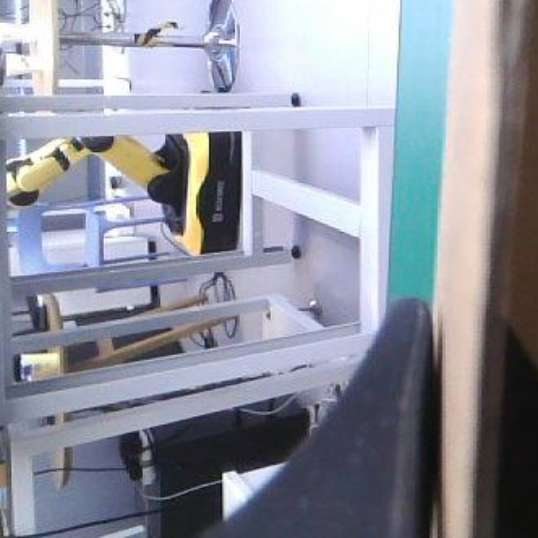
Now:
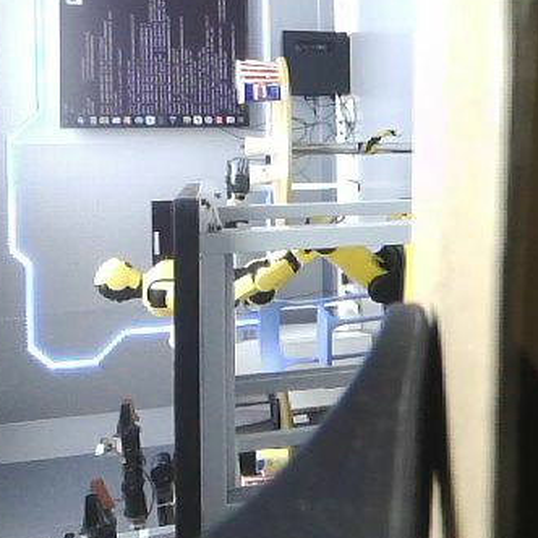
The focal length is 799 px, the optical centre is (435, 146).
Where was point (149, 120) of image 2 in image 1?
out of view
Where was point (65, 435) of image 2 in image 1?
out of view
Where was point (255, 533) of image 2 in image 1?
on the gripper
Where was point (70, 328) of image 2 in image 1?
out of view
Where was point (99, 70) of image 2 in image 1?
out of view
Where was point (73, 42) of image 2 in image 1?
out of view
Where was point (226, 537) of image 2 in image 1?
on the gripper
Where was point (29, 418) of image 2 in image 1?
out of view
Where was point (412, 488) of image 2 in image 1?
on the gripper
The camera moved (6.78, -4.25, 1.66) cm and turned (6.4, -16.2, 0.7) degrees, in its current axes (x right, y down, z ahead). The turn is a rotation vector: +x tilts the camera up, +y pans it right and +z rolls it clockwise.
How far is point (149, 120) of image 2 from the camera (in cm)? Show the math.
Match in image 1: out of view, so can't triangulate
Estimated depth ≈ 413.0 cm
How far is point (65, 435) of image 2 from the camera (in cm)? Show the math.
Match in image 1: out of view, so can't triangulate
Estimated depth ≈ 418.9 cm
